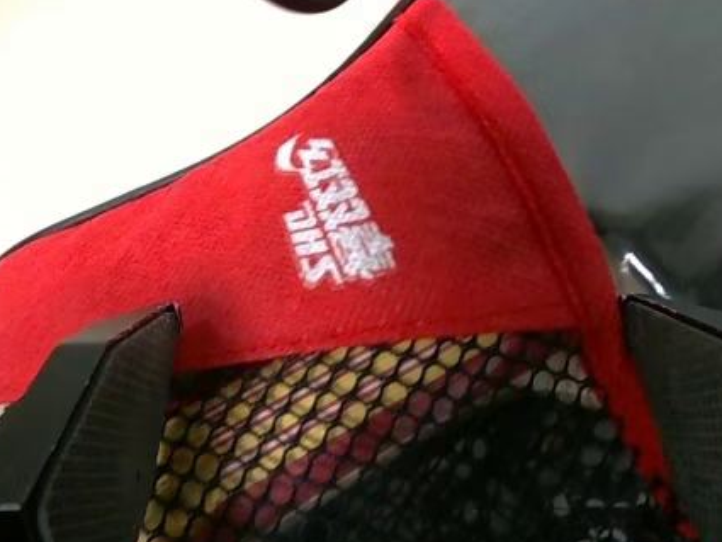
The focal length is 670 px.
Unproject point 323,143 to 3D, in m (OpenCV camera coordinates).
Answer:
(-0.006, -0.022, 0.114)

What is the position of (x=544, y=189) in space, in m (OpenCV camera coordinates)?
(0.028, -0.013, 0.106)

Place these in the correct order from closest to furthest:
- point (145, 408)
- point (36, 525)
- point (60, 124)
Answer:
1. point (36, 525)
2. point (145, 408)
3. point (60, 124)

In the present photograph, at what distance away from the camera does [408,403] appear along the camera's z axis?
100 mm

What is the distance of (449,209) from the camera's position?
10.6cm

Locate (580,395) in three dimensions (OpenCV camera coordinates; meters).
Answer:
(0.033, 0.019, 0.104)

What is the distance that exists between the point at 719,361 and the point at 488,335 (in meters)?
0.031

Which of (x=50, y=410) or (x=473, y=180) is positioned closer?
(x=50, y=410)

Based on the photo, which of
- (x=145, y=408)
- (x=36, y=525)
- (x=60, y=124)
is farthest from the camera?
(x=60, y=124)

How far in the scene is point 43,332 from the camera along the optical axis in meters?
0.106

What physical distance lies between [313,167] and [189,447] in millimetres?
50

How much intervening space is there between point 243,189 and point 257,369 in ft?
0.104

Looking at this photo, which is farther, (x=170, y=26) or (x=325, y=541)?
(x=170, y=26)

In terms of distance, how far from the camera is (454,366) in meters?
0.100

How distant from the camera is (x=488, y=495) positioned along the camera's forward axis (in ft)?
0.336

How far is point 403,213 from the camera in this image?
0.107 metres

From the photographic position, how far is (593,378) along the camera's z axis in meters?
0.102

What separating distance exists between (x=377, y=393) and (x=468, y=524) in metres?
0.023

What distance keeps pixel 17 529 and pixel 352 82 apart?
9.0cm

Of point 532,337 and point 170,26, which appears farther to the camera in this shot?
point 170,26

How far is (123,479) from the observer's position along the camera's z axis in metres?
0.077

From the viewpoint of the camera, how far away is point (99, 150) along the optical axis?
18.2cm

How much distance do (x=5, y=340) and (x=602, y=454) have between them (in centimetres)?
9.7
